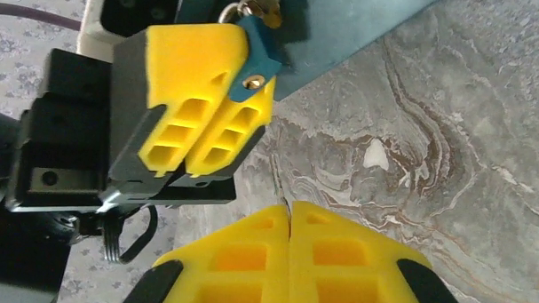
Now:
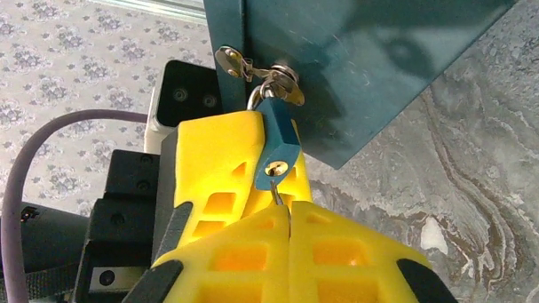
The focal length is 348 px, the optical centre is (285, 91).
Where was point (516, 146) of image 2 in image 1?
[463, 70]
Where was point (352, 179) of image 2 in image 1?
[302, 110]
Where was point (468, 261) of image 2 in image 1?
[406, 174]
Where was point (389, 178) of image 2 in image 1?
[339, 106]
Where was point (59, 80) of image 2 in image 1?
out of view
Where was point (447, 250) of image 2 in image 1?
[388, 166]
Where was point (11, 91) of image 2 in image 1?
out of view
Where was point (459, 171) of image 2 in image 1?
[408, 95]
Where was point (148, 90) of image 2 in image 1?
[83, 14]
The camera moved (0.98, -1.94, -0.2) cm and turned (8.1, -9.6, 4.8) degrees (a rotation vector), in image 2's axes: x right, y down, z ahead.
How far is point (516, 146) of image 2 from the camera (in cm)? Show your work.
In image 1: (463, 70)
Lens distortion: small
Corrected for the turn = (463, 70) rotated by (-8.1, 9.6, -4.8) degrees = (543, 101)
Disparity in y = 101 - 146 = -45 px
Pixels from centre = 101 - 91 = 10 px
Depth = (focal length * move down - pixels from centre * move ahead) / disparity = (348 * (-1.94) - 10 * (-0.2)) / (-45) = (-675.12 - (-2)) / (-45) = -673.12 / (-45) = 15.0 cm
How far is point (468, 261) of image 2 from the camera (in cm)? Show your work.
In image 1: (406, 174)
Lens distortion: small
Corrected for the turn = (406, 174) rotated by (-8.1, 9.6, -4.8) degrees = (494, 223)
Disparity in y = 223 - 261 = -38 px
Pixels from centre = 223 - 91 = 132 px
Depth = (focal length * move down - pixels from centre * move ahead) / disparity = (348 * (-1.94) - 132 * (-0.2)) / (-38) = (-675.12 - (-26.4)) / (-38) = -648.72 / (-38) = 17.1 cm
